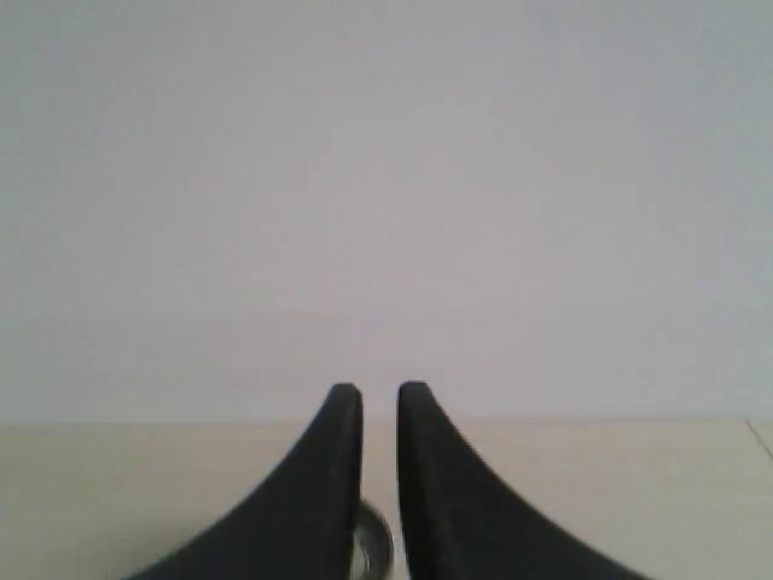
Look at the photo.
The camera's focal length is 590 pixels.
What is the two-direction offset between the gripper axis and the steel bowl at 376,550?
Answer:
You'd move 0.003m to the left and 0.331m down.
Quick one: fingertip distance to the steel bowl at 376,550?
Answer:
0.439m from the fingertips.
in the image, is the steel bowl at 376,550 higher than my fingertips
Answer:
No.
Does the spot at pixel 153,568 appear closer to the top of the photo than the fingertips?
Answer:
No.
